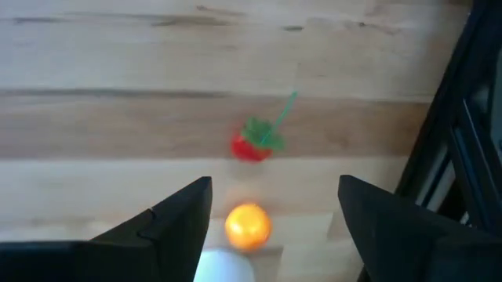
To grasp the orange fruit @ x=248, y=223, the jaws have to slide left.
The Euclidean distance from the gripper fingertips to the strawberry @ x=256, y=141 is 6.2 cm.
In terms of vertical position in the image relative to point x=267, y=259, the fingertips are further up.
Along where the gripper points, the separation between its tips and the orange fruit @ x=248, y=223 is 4.5 cm.
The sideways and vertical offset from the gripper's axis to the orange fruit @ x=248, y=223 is 1.6 cm to the left and 5.7 cm down.
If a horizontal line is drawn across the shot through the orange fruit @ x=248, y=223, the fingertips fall above it.
